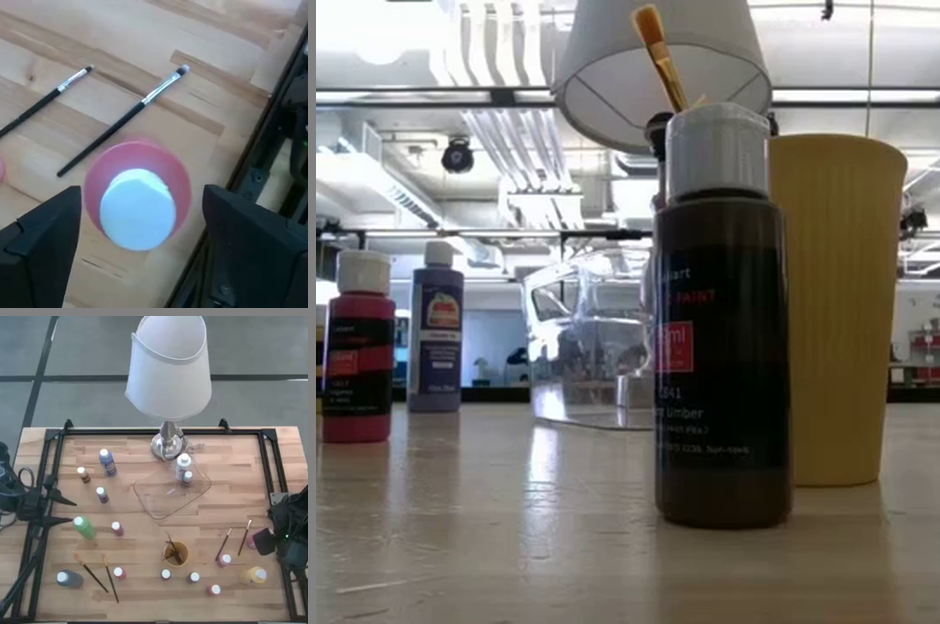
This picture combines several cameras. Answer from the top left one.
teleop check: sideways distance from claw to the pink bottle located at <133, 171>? 6 mm to the left
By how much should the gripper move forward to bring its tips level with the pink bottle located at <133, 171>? about 5 mm
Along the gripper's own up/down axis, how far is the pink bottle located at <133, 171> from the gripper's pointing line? 10 mm up
